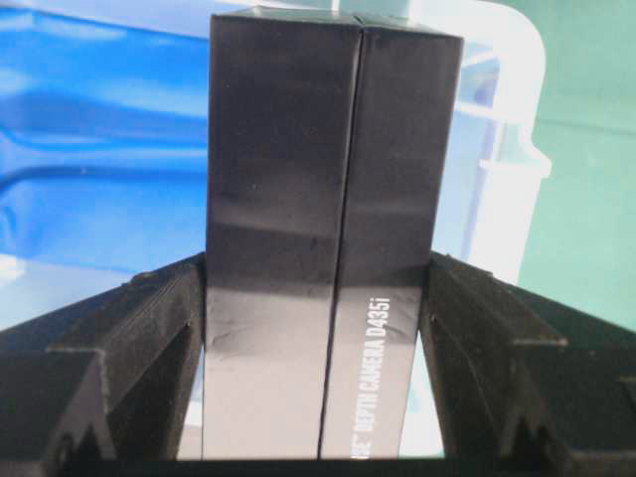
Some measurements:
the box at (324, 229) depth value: 6 in.
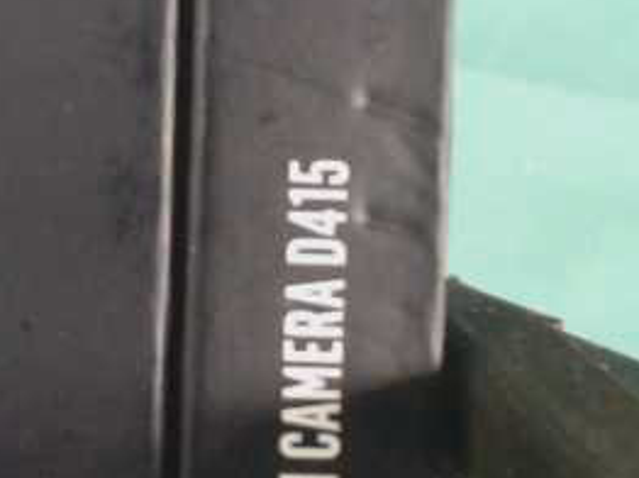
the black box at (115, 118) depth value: 4 in.
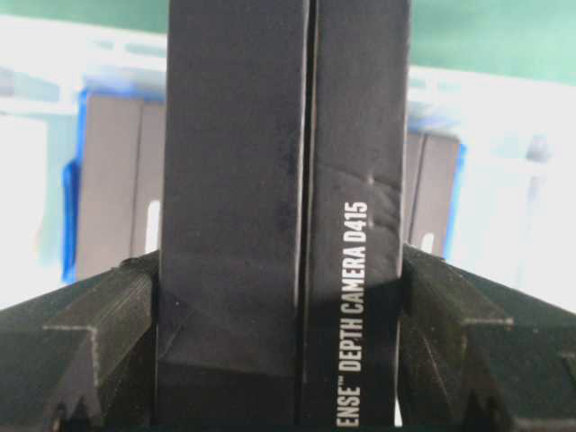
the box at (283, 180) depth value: 4 in.
